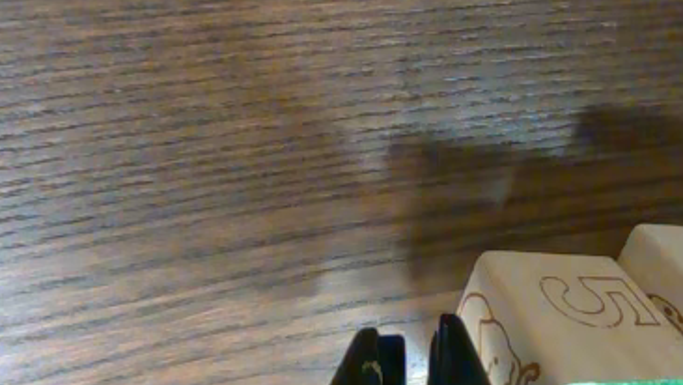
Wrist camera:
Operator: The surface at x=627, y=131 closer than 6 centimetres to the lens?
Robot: No
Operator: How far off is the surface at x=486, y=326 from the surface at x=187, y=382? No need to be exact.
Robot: 5 centimetres
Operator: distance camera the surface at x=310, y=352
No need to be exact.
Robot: 11 centimetres
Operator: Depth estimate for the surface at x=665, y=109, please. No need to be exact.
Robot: 10 centimetres
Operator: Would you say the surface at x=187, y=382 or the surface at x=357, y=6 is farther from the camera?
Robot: The surface at x=187, y=382
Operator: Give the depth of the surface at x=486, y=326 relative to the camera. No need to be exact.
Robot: 10 centimetres
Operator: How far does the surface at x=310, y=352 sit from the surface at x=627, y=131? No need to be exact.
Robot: 7 centimetres
